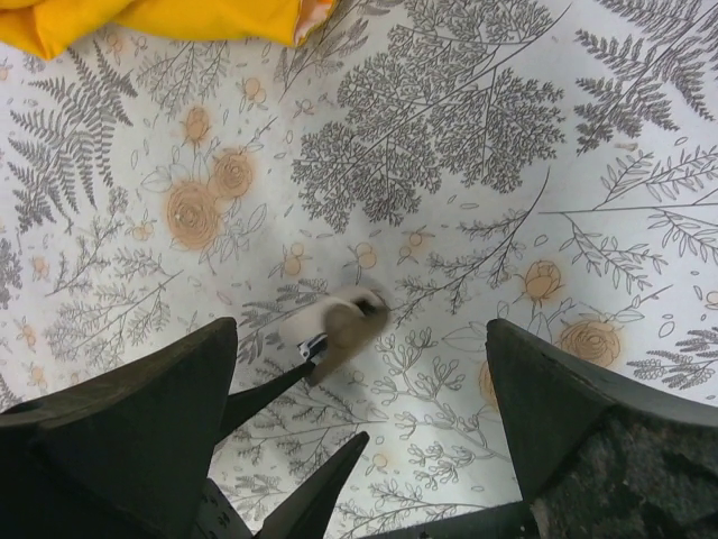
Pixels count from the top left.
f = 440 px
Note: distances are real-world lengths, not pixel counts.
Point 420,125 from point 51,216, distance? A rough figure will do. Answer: Approx. 28 centimetres.
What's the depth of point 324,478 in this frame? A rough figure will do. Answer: Approx. 21 centimetres.
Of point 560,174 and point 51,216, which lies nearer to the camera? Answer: Point 560,174.
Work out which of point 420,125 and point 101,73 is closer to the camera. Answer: Point 420,125.
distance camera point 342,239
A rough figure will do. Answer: Approx. 25 centimetres.
